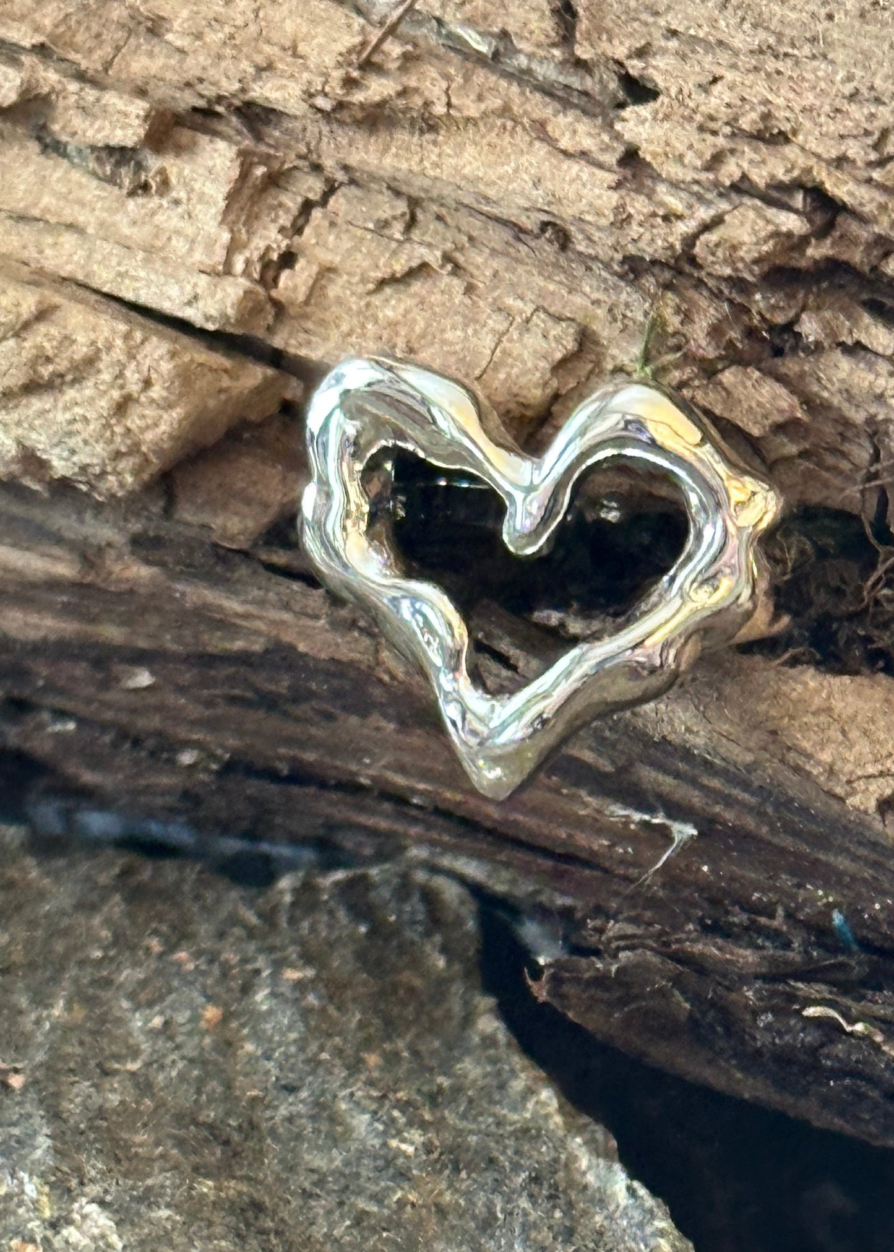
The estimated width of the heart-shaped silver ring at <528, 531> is 2.2 cm.
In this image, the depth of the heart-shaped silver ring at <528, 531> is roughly 8.4 cm.
